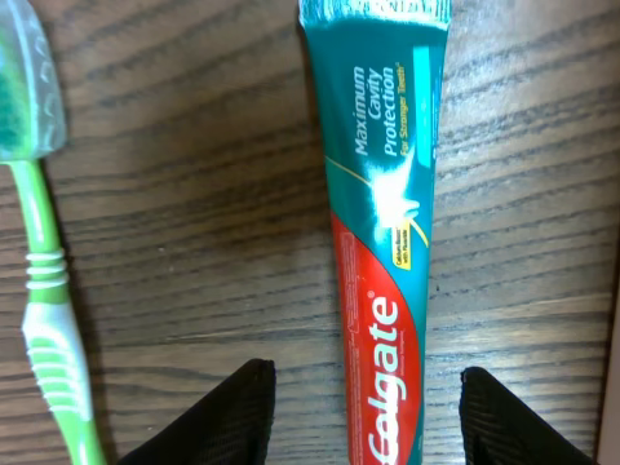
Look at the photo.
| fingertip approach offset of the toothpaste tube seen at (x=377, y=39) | 2.7 centimetres. |
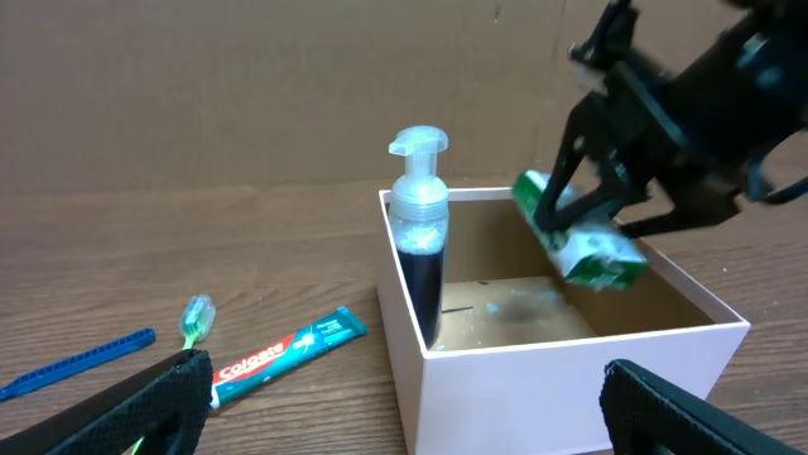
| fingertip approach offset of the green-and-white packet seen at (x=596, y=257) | 13.7 centimetres. |
